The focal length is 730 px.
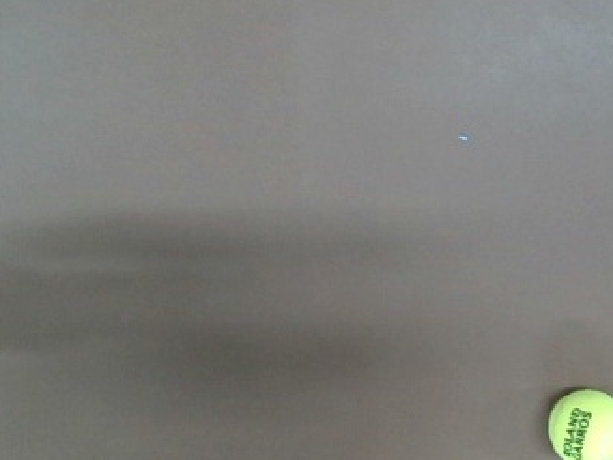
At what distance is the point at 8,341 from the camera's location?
2.367ft

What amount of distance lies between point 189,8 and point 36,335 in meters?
0.33

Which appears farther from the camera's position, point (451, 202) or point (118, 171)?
point (118, 171)

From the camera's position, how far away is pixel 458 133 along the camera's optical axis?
2.010 feet

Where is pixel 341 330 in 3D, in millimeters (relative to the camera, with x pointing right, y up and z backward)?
(32, -91, -659)

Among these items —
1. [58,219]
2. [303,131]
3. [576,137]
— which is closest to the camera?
[576,137]

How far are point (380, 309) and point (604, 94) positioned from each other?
27.0cm

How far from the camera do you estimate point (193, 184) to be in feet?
2.18

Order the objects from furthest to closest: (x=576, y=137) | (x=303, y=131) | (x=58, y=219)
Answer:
(x=58, y=219) → (x=303, y=131) → (x=576, y=137)

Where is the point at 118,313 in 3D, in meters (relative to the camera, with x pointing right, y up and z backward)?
(-0.169, -0.077, -0.697)

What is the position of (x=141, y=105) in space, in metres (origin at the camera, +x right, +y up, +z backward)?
(-0.140, 0.107, -0.662)

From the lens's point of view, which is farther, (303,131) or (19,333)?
(19,333)

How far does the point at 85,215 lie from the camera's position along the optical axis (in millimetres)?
688

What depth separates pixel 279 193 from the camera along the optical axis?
2.133 ft

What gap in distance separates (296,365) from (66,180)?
26.3 cm

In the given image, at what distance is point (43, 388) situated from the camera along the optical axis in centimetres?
72.2

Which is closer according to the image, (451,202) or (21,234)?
(451,202)

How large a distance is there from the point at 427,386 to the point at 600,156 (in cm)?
25.8

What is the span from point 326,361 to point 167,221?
0.623 ft

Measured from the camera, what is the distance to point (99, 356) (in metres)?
0.71

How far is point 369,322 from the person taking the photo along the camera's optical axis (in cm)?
65.3

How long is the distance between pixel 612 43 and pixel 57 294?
54.1 centimetres

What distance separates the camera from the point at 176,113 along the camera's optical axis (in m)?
0.66
